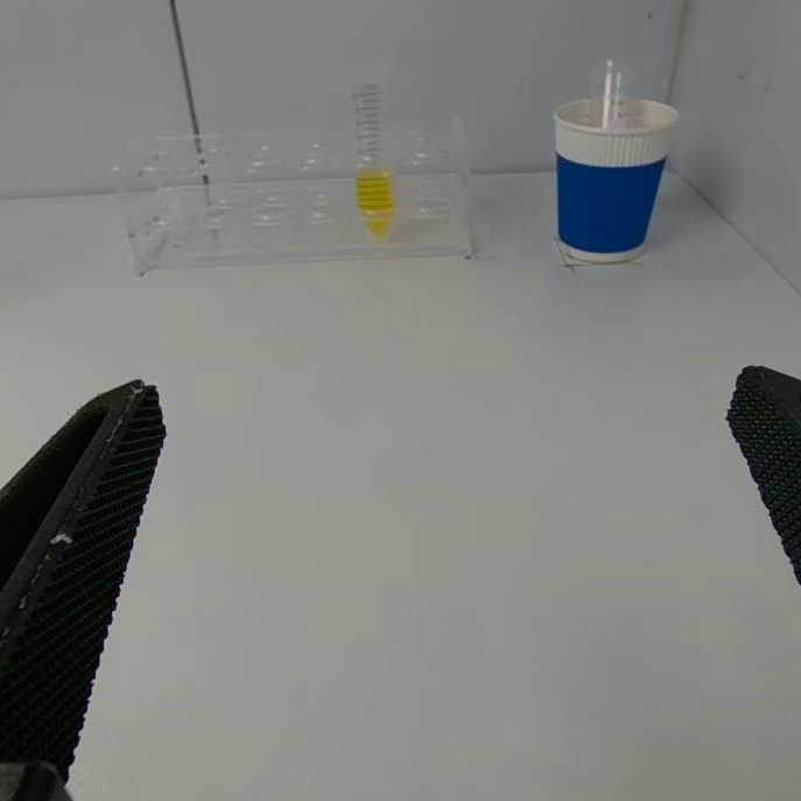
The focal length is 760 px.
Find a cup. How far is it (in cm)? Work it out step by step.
Position in the image: (612, 141)
Edge pixels: (616, 100), (616, 261)
Size in pixels = 261 - 100 = 161 px
True size ≈ 10.6 cm
Distance from the camera = focal length * true size / size in pixels = 760 * 10.6 / 161 = 50.0 cm
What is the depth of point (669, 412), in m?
0.376
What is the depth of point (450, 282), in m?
0.500
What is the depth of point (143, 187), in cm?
56.5
